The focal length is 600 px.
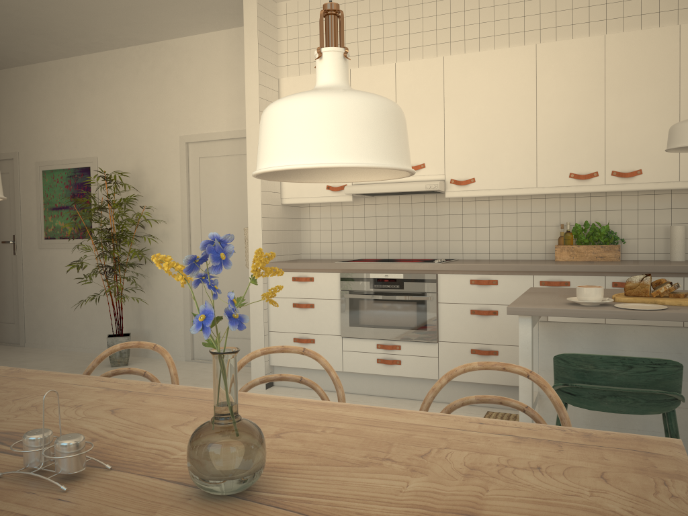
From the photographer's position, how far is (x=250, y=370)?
16.4 feet

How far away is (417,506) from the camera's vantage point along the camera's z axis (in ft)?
2.74

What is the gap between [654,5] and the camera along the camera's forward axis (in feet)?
11.6

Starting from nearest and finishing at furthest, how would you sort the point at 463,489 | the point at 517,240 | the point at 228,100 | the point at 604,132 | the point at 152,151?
the point at 463,489 < the point at 604,132 < the point at 517,240 < the point at 228,100 < the point at 152,151

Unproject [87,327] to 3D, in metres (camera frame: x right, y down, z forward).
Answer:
(-2.54, 0.73, 5.88)

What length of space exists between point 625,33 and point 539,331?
217 cm

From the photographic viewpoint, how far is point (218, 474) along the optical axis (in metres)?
0.84

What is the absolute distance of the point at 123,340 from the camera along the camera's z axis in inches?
205

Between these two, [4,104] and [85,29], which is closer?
[85,29]

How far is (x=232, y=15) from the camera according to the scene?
15.7 ft

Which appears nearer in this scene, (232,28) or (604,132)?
(604,132)

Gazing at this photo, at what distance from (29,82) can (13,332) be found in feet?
8.58

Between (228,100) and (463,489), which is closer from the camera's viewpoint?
(463,489)

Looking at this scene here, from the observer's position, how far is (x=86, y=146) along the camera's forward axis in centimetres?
579

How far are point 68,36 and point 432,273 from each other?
12.6 feet

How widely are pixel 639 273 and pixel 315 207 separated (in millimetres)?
2443

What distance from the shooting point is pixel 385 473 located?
3.11 ft

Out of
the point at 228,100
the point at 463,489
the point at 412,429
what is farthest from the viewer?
the point at 228,100

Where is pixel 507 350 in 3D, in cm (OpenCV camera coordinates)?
(102, 60, 372)

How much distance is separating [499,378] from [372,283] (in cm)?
102

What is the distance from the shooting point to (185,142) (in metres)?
5.31

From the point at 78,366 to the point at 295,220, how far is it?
2.37m

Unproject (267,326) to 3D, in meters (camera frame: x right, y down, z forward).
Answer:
(-0.57, 0.54, 4.40)
